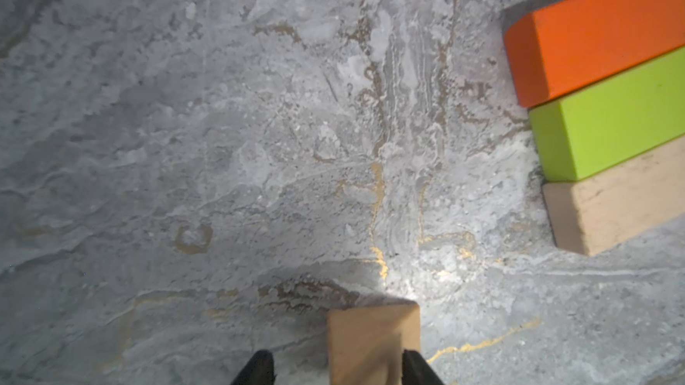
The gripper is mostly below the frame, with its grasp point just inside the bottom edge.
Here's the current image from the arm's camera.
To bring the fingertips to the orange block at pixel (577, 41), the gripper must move nine centimetres to the right, ten centimetres up and five centimetres forward.
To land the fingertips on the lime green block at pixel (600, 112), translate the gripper ten centimetres to the right, eight centimetres up and four centimetres forward.
